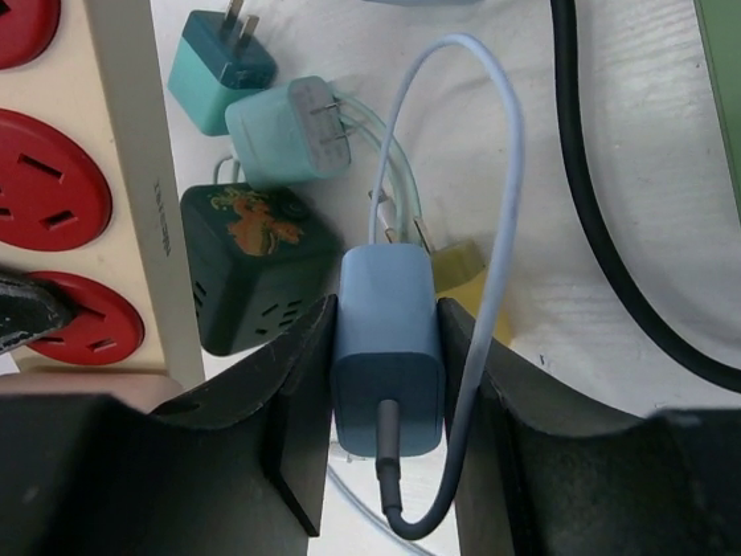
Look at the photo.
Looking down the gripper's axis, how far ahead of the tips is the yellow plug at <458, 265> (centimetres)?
3.9 centimetres.

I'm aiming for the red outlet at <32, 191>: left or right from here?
Left.

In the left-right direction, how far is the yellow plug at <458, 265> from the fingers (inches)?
1.0 inches right.

